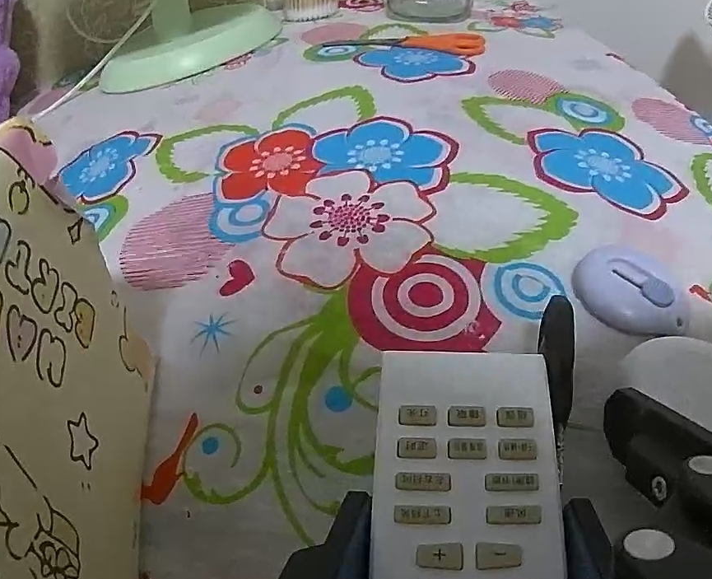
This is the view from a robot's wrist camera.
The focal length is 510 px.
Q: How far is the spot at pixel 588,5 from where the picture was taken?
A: 54.3 centimetres
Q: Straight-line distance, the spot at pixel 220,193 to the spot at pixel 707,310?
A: 21.8 centimetres
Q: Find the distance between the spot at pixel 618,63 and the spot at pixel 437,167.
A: 23.6 centimetres
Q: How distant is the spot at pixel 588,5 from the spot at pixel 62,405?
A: 69.8 centimetres
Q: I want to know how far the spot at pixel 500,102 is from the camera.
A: 28.1 centimetres
